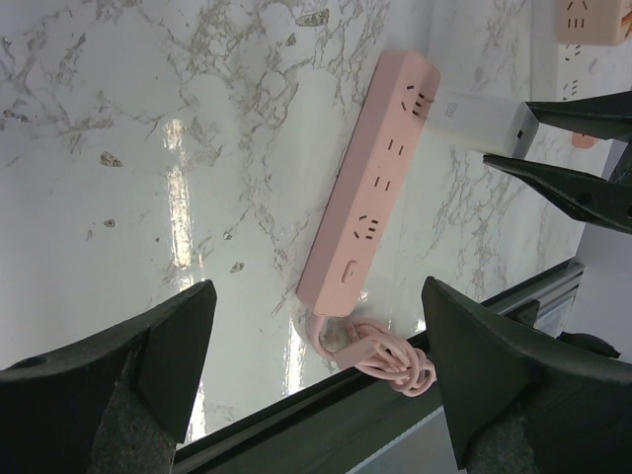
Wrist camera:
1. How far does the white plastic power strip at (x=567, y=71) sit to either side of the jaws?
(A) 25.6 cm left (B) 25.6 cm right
(B)
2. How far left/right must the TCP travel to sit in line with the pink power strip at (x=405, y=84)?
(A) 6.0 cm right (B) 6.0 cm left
(A)
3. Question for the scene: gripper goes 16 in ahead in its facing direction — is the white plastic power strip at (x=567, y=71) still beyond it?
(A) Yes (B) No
(B)
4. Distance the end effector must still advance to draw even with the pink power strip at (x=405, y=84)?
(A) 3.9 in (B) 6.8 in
(B)
